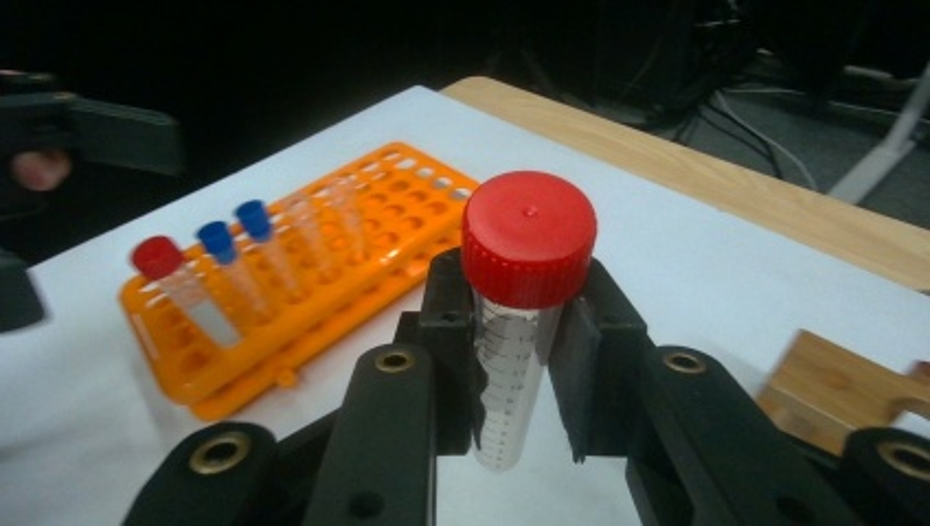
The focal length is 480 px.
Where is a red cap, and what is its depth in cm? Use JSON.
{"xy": [527, 222], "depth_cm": 7.5}
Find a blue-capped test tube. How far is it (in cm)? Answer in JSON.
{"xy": [213, 235], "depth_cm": 24.0}
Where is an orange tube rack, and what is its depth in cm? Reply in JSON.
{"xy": [411, 191], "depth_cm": 36.3}
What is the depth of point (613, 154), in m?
0.483
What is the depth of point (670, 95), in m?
1.486
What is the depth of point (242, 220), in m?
0.247
